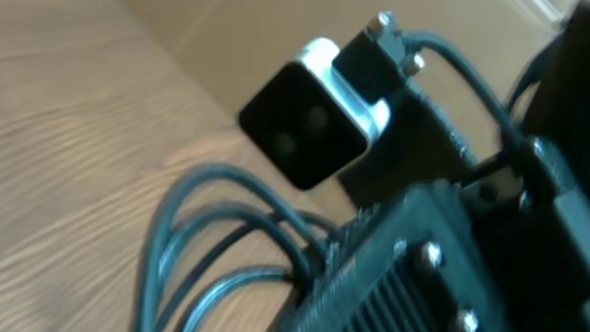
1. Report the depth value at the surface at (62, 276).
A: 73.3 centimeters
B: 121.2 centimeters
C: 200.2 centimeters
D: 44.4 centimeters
D
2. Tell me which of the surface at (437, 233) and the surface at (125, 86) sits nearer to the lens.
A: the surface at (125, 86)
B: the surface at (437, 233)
B
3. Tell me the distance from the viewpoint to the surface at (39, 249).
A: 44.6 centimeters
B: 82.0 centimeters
A
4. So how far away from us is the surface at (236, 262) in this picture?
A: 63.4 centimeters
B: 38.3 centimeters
A
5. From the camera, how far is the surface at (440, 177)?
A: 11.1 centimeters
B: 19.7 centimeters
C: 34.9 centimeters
B
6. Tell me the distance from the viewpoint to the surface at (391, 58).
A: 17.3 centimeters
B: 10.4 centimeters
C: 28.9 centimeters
A
